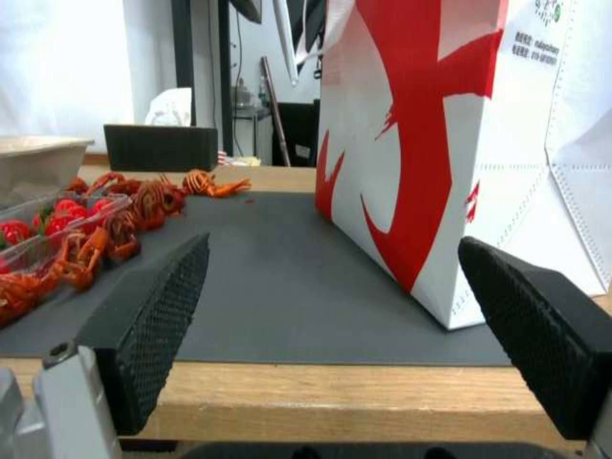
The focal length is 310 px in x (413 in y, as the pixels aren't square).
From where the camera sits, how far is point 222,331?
0.771 ft

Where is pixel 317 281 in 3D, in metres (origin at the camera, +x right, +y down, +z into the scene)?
(0.010, 0.038, 0.301)

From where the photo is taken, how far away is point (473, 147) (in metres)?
0.208

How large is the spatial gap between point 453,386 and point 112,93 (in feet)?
2.792

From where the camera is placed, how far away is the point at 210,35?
1.074 meters

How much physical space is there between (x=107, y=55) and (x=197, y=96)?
1.051 ft

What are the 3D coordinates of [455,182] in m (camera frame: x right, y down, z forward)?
(0.108, -0.026, 0.223)

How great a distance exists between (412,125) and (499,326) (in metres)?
0.183

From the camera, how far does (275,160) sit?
2854 mm

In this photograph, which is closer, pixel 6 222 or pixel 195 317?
pixel 195 317

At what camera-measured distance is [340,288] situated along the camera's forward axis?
0.951 feet

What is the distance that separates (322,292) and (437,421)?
0.128 meters

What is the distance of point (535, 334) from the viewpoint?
8.4 centimetres

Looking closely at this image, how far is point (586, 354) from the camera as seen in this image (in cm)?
6.9

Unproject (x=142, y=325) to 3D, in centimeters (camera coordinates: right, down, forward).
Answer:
(-4.2, 1.8, 7.9)

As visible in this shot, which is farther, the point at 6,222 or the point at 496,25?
the point at 6,222

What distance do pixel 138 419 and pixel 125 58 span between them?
867 mm

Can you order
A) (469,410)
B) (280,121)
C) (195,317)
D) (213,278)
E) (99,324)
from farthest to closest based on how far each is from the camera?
(280,121), (213,278), (195,317), (469,410), (99,324)

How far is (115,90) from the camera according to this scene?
742 millimetres

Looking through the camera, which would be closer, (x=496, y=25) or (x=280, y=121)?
(x=496, y=25)

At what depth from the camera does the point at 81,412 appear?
0.061 metres

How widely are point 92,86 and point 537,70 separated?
0.873 metres

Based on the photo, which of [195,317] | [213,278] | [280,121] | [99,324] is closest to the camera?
[99,324]
